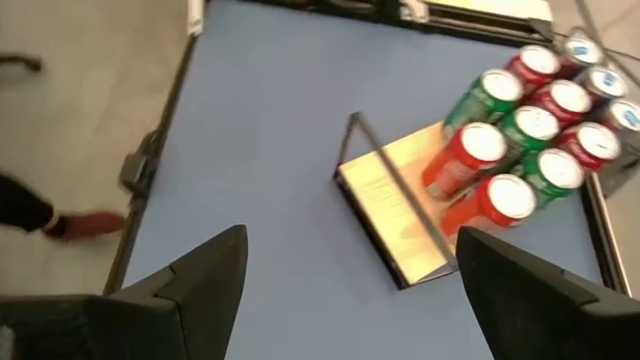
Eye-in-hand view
The distance between the lens and the shelf at <392, 208> is 0.489 m.
In the real scene, the shelf at <392, 208> and point <555, 284> are separated by 0.426 m, point to point.
From the camera's viewpoint, the farther of point <555, 284> and point <624, 132> is point <624, 132>.
Given point <428, 326> and point <105, 46>, the farther one from the lens is point <105, 46>.
Relative to the camera, point <50, 105> sits at a depth of 1.491 m.
Point <434, 293> sits 0.485 m from the camera.
